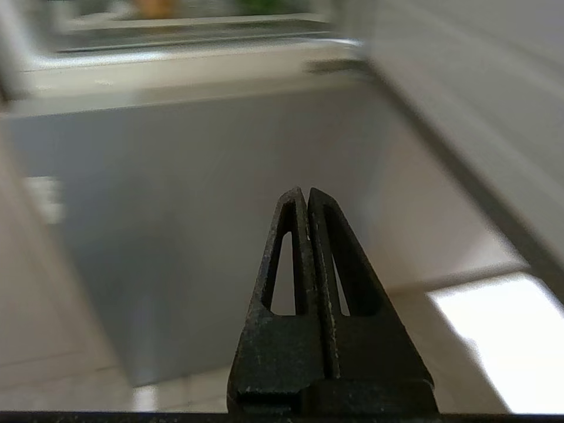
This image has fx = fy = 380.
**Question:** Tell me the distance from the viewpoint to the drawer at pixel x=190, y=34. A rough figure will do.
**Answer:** About 60 cm.

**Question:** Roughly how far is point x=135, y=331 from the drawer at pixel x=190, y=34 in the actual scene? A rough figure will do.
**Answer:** About 64 cm.

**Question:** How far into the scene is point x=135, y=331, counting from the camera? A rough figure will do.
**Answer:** About 86 cm.

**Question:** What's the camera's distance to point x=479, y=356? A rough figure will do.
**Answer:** About 104 cm.

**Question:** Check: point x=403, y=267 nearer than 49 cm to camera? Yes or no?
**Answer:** No.

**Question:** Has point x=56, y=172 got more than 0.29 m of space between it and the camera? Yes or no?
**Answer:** Yes.

